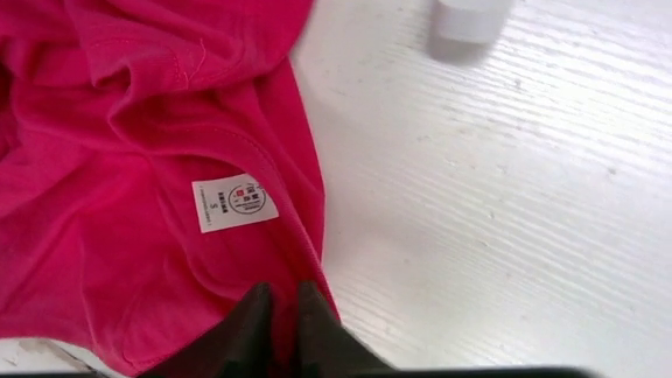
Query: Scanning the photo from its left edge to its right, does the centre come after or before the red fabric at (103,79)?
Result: After
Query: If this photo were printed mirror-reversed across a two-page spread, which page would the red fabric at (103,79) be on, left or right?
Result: Right
